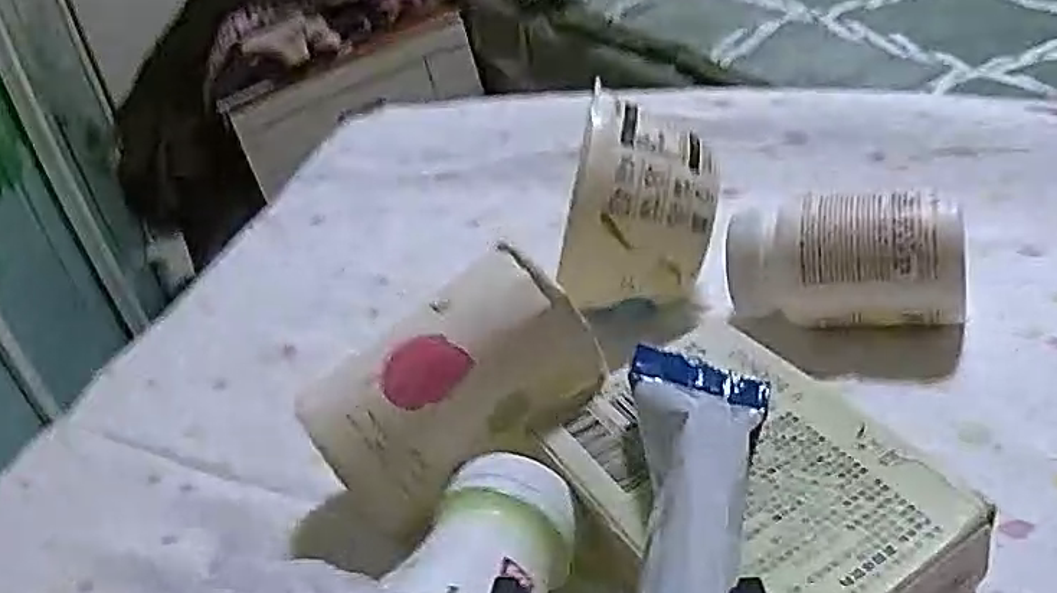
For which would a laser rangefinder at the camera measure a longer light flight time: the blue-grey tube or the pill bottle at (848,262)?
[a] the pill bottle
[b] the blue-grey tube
a

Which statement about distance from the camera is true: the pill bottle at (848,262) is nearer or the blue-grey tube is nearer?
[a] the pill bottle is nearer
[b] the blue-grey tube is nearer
b

